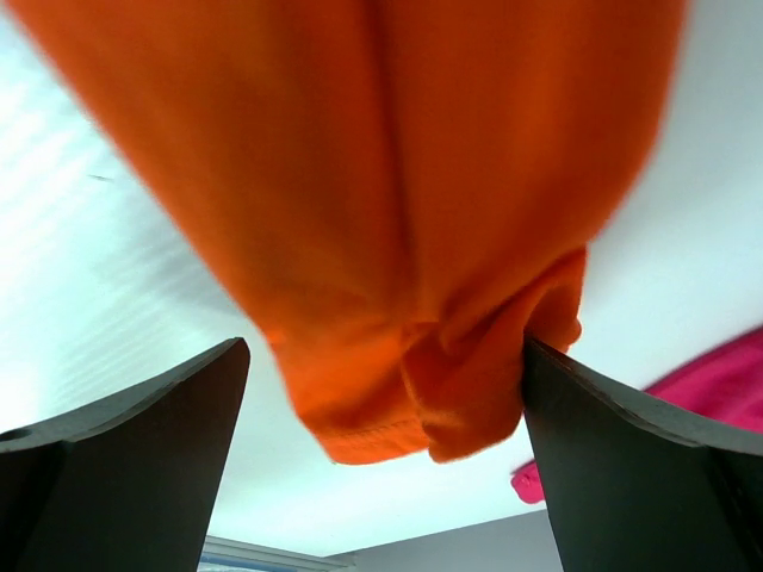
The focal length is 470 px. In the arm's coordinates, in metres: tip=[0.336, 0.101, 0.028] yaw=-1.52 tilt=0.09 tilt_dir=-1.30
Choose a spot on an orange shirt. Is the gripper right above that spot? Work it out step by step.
Orange shirt: pixel (394, 173)
Spot straight below the gripper: (378, 347)
Gap right in the image ≈ 0.005 m
Gap up in the image ≈ 0.061 m
Image right, in the arm's axes = (cos(yaw), sin(yaw)) = (cos(-1.52), sin(-1.52)) = (0.051, -0.999)
Image up, in the arm's axes = (-sin(yaw), cos(yaw)) = (0.999, 0.051)
Move = gap right * image right + gap up * image up = 0.005 * (0.051, -0.999) + 0.061 * (0.999, 0.051) = (0.061, -0.002) m
New position = tip + move = (0.336, 0.101) + (0.061, -0.002) = (0.397, 0.099) m
Distance to move = sqrt(0.061^2 + (-0.002)^2) = 0.061 m
Lined up (within 0.02 m)? 0.061 >= 0.02, so no
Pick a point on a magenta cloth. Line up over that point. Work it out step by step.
Magenta cloth: pixel (719, 386)
Spot straight below the gripper: (378, 347)
Gap right in the image ≈ 0.154 m
Gap up in the image ≈ -0.063 m
Image right, in the arm's axes = (cos(yaw), sin(yaw)) = (cos(-1.52), sin(-1.52)) = (0.051, -0.999)
Image up, in the arm's axes = (-sin(yaw), cos(yaw)) = (0.999, 0.051)
Move = gap right * image right + gap up * image up = 0.154 * (0.051, -0.999) + (-0.063) * (0.999, 0.051) = (-0.055, -0.157) m
New position = tip + move = (0.336, 0.101) + (-0.055, -0.157) = (0.281, -0.056) m
Distance to move = sqrt((-0.055)^2 + (-0.157)^2) = 0.166 m
Already lined up (within 0.02 m)? 0.166 >= 0.02, so no
